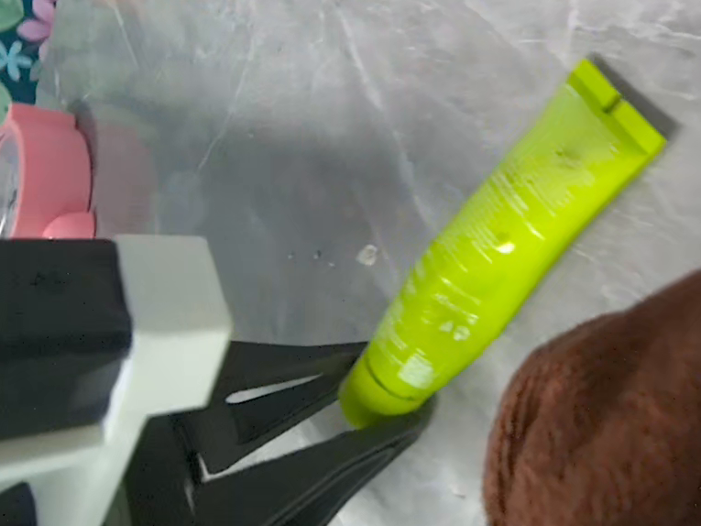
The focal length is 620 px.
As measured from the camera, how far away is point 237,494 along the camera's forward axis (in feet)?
0.713

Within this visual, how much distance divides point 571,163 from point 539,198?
0.58 inches

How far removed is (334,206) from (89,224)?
285 mm

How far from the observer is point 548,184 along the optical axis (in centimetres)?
18.6

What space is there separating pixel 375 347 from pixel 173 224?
23.2 cm

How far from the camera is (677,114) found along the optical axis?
6.74 inches

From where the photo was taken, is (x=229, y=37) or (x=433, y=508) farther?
(x=229, y=37)

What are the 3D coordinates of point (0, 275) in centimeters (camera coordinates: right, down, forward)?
(-6.8, 0.1, 15.4)

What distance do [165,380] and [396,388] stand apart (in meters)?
0.094

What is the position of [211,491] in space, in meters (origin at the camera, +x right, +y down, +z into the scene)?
(-0.038, 0.064, 0.217)

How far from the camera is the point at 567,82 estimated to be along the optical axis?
7.39 inches

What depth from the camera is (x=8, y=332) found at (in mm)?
146

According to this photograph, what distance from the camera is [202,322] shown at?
16.2 cm

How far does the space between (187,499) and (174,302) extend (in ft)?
0.258

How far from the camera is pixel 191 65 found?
0.432 meters

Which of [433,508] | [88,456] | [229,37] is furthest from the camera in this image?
[229,37]

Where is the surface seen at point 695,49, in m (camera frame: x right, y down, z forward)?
(0.107, -0.062, 0.167)

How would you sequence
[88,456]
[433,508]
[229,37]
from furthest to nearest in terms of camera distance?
[229,37] > [433,508] > [88,456]

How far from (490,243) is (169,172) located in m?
0.292

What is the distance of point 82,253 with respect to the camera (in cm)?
16.4

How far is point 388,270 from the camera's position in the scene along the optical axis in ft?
0.897
